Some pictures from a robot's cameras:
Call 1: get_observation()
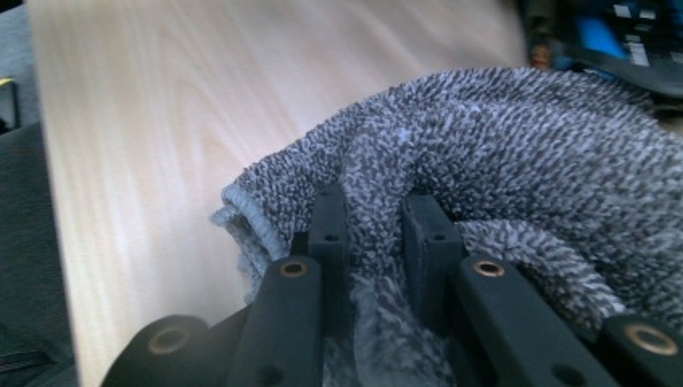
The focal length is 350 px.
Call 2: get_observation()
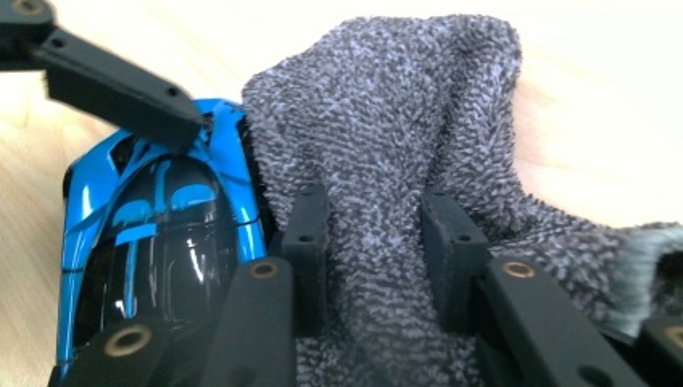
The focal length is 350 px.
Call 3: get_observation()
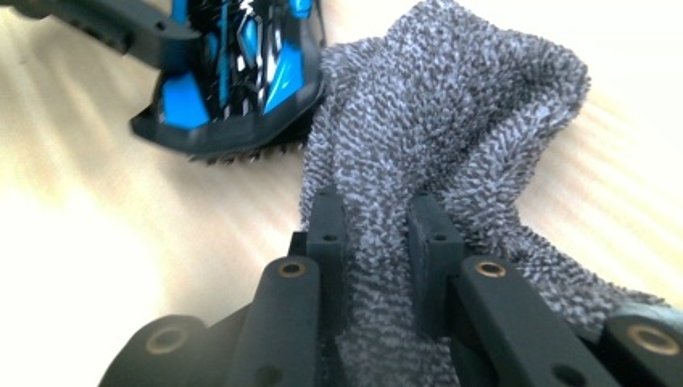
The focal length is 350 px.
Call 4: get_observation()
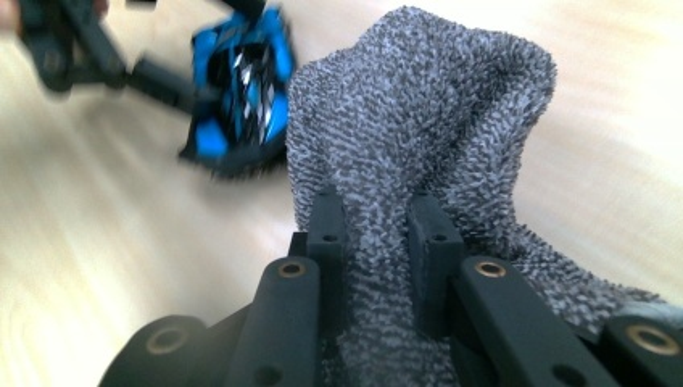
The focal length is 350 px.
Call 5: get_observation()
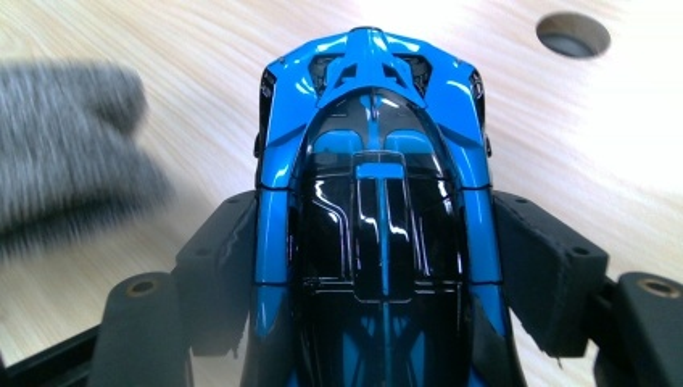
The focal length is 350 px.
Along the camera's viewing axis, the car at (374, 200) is 3.1 inches out.
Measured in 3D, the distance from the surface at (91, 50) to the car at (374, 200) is 11.9 inches.
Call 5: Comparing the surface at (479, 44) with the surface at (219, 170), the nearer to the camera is the surface at (219, 170).
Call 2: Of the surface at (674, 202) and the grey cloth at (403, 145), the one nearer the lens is the grey cloth at (403, 145).
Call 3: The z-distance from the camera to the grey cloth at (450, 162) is 3.7 inches.
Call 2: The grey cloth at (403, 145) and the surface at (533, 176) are 2.4 inches apart.
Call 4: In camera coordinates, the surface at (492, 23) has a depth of 8.9 inches.
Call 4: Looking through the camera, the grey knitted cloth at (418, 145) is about 3.4 inches away.
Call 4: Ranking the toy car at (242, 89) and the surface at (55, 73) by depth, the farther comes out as the toy car at (242, 89).
